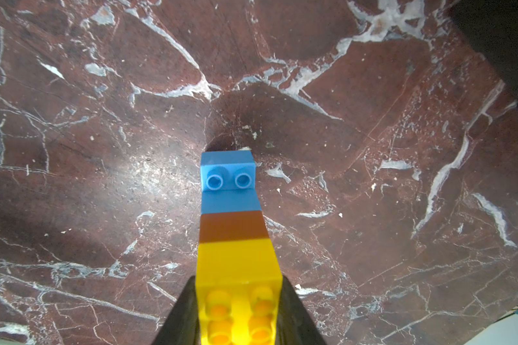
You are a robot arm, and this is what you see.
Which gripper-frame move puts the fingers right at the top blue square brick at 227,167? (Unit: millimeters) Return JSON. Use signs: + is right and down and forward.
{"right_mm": -6, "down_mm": -30, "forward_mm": 46}

